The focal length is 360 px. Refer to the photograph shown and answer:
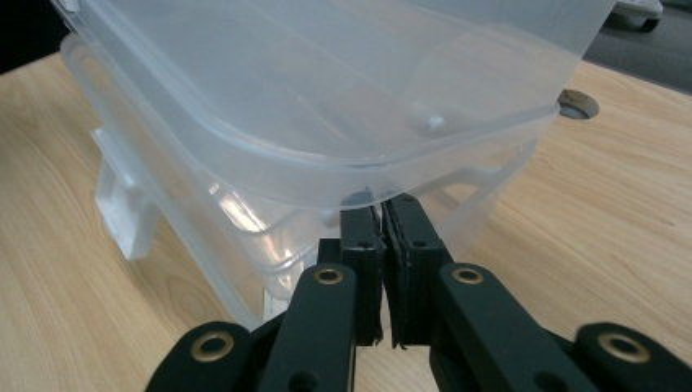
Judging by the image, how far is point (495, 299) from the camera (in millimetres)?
64

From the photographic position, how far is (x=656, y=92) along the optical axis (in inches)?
14.34

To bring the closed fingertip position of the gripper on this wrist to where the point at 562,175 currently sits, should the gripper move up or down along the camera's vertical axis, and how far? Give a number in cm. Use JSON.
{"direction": "up", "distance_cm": 2.4}

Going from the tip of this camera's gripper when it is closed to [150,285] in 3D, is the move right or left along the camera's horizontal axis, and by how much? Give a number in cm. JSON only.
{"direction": "left", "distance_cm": 15.0}

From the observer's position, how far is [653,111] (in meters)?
0.346

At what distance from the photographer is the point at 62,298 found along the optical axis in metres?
0.252

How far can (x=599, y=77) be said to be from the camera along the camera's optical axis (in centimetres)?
38.4

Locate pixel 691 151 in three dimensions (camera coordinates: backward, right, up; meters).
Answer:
(-0.313, 0.307, 0.039)

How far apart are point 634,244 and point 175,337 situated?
33.0cm

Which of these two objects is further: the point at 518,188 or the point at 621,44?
the point at 621,44

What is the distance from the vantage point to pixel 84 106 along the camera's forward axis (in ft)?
1.292

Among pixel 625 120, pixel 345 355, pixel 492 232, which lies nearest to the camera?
pixel 345 355

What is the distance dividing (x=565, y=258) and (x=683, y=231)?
97mm

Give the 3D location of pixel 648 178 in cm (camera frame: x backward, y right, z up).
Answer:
(-29.6, 25.5, 1.4)

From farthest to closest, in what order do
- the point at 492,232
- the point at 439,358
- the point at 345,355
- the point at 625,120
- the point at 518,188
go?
1. the point at 625,120
2. the point at 518,188
3. the point at 492,232
4. the point at 439,358
5. the point at 345,355

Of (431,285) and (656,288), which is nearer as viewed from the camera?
(431,285)

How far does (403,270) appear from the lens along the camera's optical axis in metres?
0.080

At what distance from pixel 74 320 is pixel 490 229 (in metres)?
0.305

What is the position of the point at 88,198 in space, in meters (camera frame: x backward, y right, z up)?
(-0.310, -0.226, -0.003)

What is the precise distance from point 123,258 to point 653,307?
14.73 inches

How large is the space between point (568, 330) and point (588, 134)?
19.9cm

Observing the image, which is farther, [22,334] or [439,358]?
[22,334]

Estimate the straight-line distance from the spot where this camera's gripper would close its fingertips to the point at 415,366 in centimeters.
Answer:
14.5

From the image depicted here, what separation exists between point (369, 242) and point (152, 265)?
0.240m

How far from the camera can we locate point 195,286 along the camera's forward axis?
0.254 m

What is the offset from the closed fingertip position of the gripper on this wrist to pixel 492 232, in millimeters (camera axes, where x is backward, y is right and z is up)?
(-158, 103, -22)

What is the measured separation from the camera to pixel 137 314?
0.242 m
